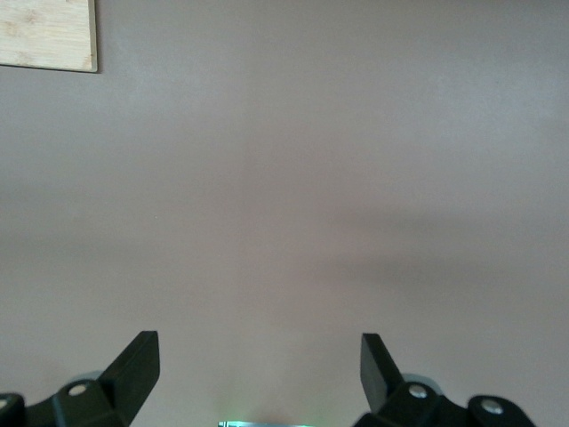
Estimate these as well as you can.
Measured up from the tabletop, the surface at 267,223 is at 0.0 in.
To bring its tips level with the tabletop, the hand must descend 16.3 in.
